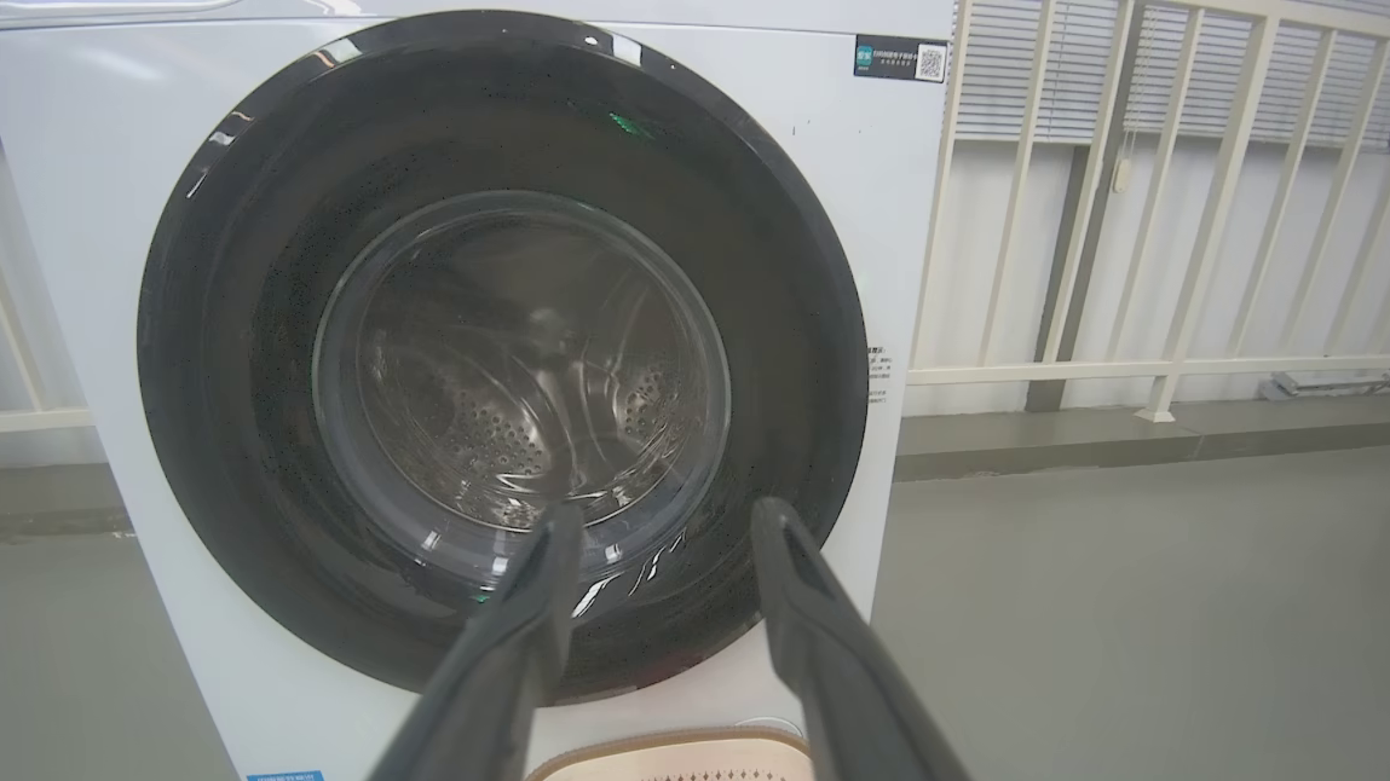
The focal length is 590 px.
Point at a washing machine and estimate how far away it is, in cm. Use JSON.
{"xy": [479, 258], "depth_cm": 41.8}
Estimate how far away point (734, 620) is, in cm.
47.1
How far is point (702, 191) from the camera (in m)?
0.366
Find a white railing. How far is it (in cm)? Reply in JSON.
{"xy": [1270, 340], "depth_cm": 151.6}
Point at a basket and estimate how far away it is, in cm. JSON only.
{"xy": [727, 771], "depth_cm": 55.5}
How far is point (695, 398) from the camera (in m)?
0.465
